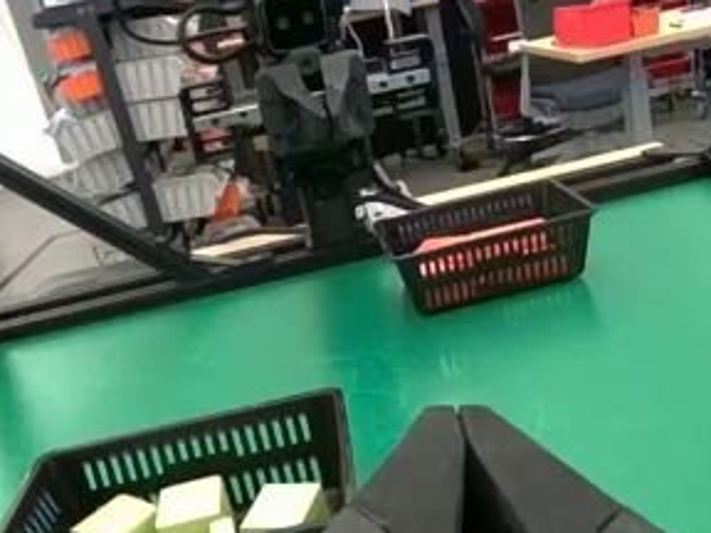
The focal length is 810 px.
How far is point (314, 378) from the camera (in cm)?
53.6
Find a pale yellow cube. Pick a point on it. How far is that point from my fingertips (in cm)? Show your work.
Where the fingertips would meet: at (457, 439), depth: about 10.9 cm
Pale yellow cube: at (193, 504), depth: about 35.8 cm
Forward = object depth - fingertip depth = 35.8 - 10.9 = 24.9 cm
Right of the fingertips: about -9.3 cm
Down from the fingertips: about 7.2 cm
Total distance = sqrt(forward^2 + right^2 + down^2) = sqrt(24.9^2 + (-9.3)^2 + 7.2^2) = 27.5 cm
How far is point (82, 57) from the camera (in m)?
2.804
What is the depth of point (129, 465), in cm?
38.4
